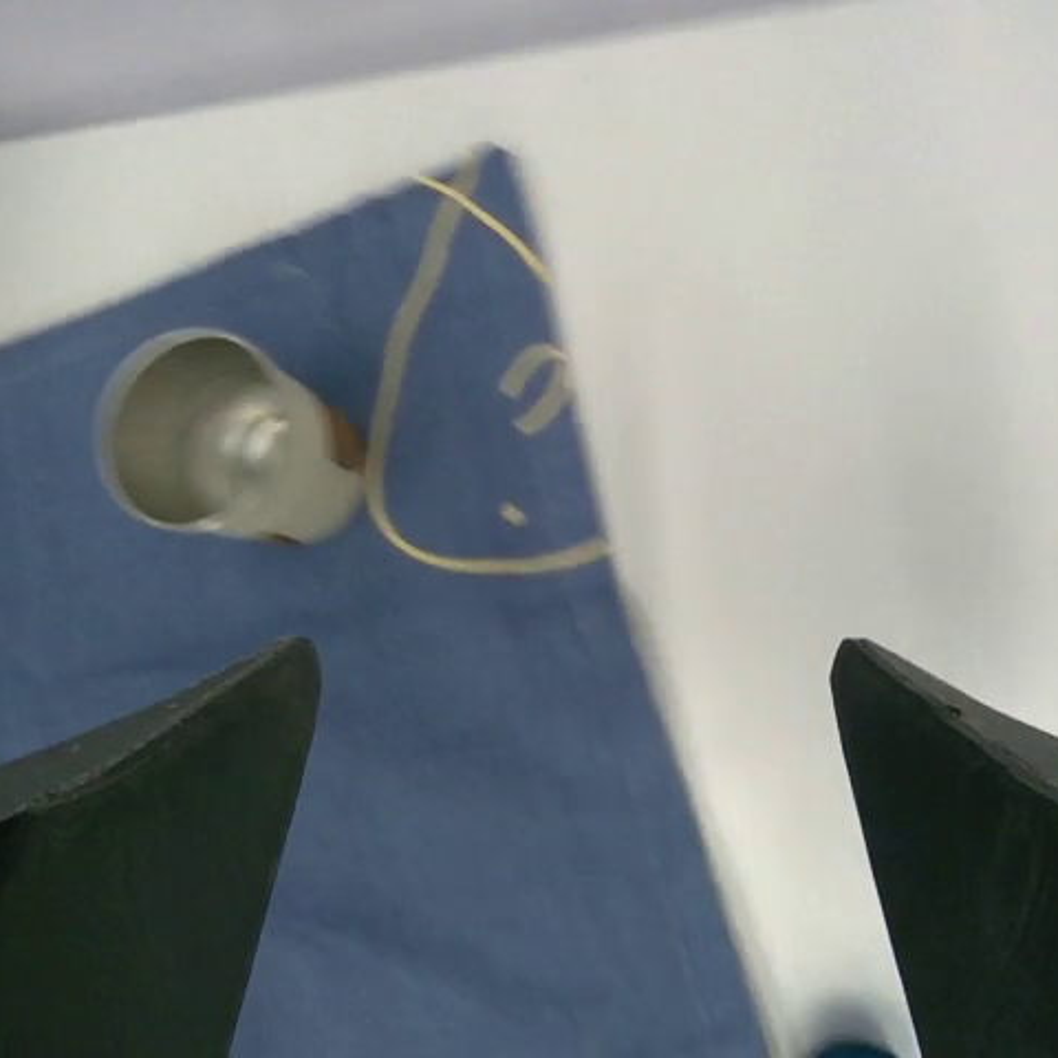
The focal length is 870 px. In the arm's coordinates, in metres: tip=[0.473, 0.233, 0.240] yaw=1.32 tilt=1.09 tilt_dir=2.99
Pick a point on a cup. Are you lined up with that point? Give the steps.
Cup: at (219, 441)
Going straight down, the gripper lands at: (681, 693)
Gap right in the picture ≈ -0.192 m
Gap up in the picture ≈ 0.104 m
Picture right, in the arm's axes = (cos(yaw), sin(yaw)) = (cos(1.32), sin(1.32)) = (0.248, 0.969)
Picture up, in the arm's axes = (-sin(yaw), cos(yaw)) = (-0.969, 0.248)
Move = gap right · picture right + gap up · picture up = -0.192 · (0.248, 0.969) + 0.104 · (-0.969, 0.248) = (-0.148, -0.160) m
Target = tip + move = (0.473, 0.233) + (-0.148, -0.160) = (0.325, 0.073) m
Distance to move = √((-0.148)² + (-0.160)²) = 0.218 m
Lined up (within 0.02 m)? 0.218 ≥ 0.02, so no
